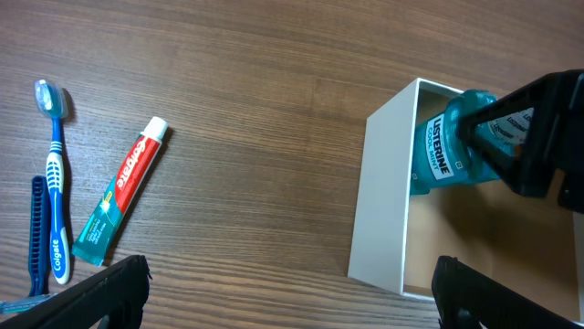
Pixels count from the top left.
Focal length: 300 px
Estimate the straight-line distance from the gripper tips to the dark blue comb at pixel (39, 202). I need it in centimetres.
28.0
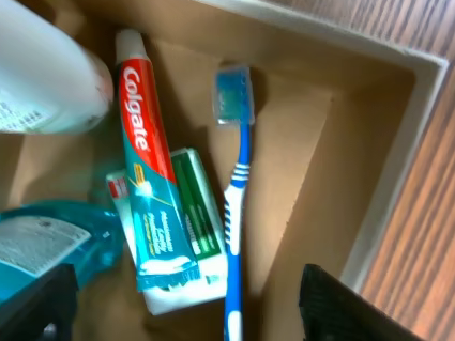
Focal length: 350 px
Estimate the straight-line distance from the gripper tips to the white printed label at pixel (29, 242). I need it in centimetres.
9.6
